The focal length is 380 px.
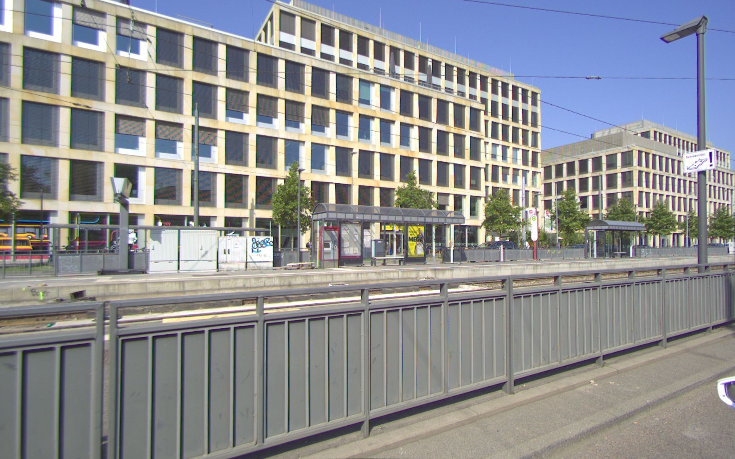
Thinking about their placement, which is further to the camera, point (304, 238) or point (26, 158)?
point (304, 238)

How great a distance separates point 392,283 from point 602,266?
591 inches

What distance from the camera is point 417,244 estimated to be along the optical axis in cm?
2153

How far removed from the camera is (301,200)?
29.2 m

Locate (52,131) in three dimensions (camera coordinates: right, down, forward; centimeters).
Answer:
(-2316, -705, 2749)

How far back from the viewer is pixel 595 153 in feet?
252

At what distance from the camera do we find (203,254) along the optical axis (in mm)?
15778

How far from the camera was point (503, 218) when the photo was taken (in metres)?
42.8

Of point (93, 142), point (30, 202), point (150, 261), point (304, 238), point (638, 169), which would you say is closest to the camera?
point (150, 261)

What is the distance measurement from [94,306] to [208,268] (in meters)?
6.25

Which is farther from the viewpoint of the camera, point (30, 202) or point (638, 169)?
point (638, 169)

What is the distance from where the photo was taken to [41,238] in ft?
89.1

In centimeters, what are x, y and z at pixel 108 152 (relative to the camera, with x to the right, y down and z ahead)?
(-2010, -585, 2893)

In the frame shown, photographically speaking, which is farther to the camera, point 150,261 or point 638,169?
point 638,169

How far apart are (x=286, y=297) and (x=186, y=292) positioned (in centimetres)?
338

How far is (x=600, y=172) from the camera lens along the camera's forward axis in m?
75.8

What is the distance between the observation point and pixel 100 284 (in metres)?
10.5

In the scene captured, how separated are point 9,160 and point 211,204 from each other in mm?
13209

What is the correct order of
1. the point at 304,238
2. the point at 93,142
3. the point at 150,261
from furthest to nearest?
1. the point at 304,238
2. the point at 93,142
3. the point at 150,261

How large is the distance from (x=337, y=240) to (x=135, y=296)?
10.0 meters

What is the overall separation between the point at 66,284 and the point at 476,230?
45.5 meters

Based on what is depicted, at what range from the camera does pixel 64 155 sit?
90.6ft

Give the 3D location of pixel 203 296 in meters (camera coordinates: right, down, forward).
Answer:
(-4.83, 1.79, 10.88)
